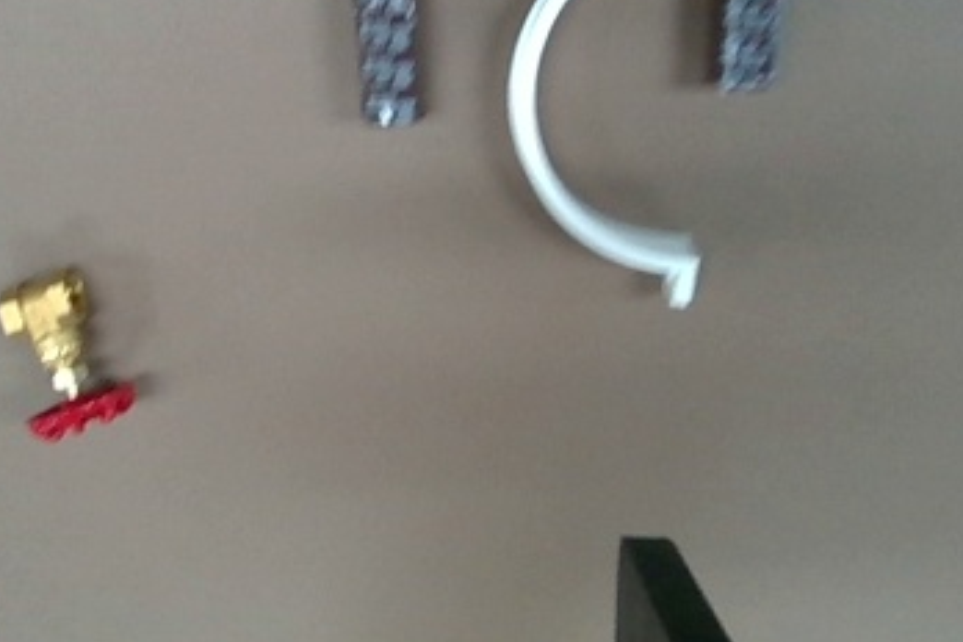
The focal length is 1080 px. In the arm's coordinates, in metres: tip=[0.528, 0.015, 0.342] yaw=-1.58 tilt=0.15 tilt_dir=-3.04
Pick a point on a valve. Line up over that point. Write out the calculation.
Valve: pixel (59, 355)
Going straight down, the gripper lands at: (333, 152)
Error right in the image ≈ -0.130 m
Error up in the image ≈ -0.090 m
Image right, in the arm's axes = (cos(yaw), sin(yaw)) = (cos(-1.58), sin(-1.58)) = (-0.009, -1.000)
Image up, in the arm's axes = (-sin(yaw), cos(yaw)) = (1.000, -0.009)
Move = error right × image right + error up × image up = -0.130 × (-0.009, -1.000) + (-0.090) × (1.000, -0.009) = (-0.089, 0.131) m
Goal = tip + move = (0.528, 0.015) + (-0.089, 0.131) = (0.439, 0.146) m
Length of the move = √((-0.089)² + 0.131²) = 0.158 m
Lined up before the move (within 0.02 m)? 0.158 ≥ 0.02, so no
